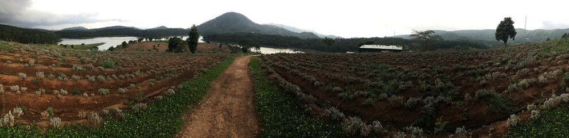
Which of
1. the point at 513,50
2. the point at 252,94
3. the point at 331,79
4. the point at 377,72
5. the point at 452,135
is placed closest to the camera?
the point at 452,135

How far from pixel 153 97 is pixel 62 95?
4.52m

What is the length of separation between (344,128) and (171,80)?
1766 centimetres

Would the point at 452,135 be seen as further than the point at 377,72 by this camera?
No

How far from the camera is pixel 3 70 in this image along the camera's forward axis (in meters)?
17.1

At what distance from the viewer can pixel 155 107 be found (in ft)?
46.4

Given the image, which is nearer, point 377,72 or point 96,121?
point 96,121

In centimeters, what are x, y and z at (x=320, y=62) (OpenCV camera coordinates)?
(637, -105, 4475)

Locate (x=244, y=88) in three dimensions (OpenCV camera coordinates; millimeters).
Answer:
(-3337, 1586, 21109)

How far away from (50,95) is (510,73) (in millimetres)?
28747

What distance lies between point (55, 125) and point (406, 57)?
5149 cm

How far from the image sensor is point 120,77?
22.0 m

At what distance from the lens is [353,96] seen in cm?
1739

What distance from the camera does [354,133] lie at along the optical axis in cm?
1150

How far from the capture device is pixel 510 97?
12516 millimetres

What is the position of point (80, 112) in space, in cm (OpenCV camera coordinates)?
(-910, 195, 1138)

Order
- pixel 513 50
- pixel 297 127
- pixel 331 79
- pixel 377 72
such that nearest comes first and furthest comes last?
pixel 297 127
pixel 331 79
pixel 377 72
pixel 513 50

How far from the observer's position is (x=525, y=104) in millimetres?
11609

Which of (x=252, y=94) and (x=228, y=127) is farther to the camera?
(x=252, y=94)

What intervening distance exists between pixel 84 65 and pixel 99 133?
19.1 meters

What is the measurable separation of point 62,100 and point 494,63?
37.7 meters

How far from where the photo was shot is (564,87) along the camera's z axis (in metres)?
12.4

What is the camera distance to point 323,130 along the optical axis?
12.5 m
